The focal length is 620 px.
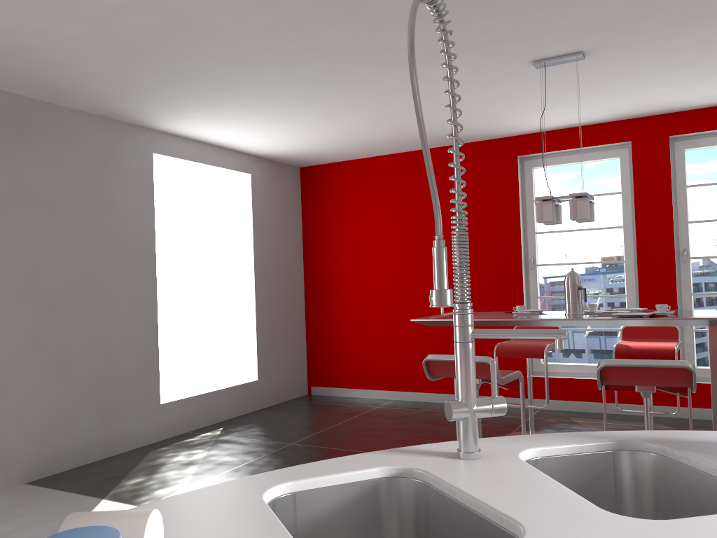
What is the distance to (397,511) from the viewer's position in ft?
3.96

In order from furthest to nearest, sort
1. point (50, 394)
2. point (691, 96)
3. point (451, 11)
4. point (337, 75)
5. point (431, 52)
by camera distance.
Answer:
point (691, 96) > point (50, 394) > point (337, 75) > point (431, 52) > point (451, 11)

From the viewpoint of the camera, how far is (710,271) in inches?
208

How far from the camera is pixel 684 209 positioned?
5359 mm

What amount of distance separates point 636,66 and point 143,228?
3859mm

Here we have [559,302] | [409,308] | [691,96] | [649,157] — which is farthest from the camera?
[409,308]

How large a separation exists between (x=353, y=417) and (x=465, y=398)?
15.3ft

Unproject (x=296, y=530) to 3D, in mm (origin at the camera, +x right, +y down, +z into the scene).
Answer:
(-114, 480, 1141)

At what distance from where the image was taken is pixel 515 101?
4.79 meters

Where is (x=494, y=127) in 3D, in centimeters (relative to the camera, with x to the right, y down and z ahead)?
(123, -128, 559)

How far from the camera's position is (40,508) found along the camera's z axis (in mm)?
3613

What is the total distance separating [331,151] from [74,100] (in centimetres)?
263

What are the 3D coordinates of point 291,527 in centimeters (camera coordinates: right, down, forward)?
(-12, 47, 114)

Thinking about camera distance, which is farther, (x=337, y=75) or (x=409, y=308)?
(x=409, y=308)

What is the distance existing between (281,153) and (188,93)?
2.10 meters

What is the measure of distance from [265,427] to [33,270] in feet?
7.64

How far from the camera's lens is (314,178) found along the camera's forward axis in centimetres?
705

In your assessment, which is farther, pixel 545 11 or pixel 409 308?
pixel 409 308

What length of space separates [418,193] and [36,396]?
3.94 m

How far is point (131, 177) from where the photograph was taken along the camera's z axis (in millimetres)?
5000

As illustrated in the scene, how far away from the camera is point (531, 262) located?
19.5 feet

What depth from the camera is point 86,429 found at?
4.54 m

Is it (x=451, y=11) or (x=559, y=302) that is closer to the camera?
(x=451, y=11)
